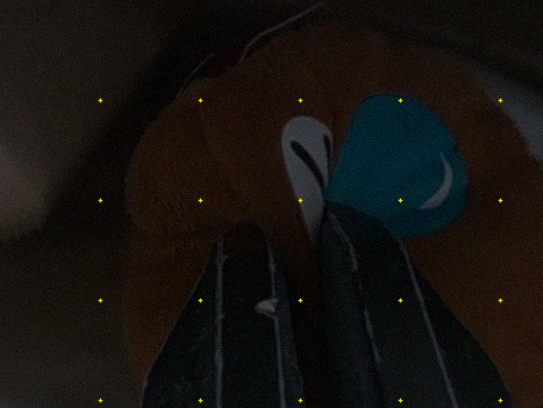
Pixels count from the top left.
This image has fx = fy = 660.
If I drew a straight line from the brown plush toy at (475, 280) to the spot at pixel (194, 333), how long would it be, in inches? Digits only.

2.2

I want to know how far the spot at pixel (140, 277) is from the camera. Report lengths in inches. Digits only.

4.1

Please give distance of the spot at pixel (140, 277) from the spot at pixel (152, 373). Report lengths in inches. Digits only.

1.4

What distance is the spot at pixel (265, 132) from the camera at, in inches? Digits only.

3.8

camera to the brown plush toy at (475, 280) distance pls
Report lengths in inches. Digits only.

4.3

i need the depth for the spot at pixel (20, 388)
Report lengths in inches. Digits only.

5.1

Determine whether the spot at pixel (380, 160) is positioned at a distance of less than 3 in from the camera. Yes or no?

no

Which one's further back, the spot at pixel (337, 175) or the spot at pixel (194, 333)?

spot at pixel (337, 175)

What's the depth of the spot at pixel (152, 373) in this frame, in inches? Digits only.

2.7

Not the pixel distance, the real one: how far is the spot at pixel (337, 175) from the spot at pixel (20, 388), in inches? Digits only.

3.1

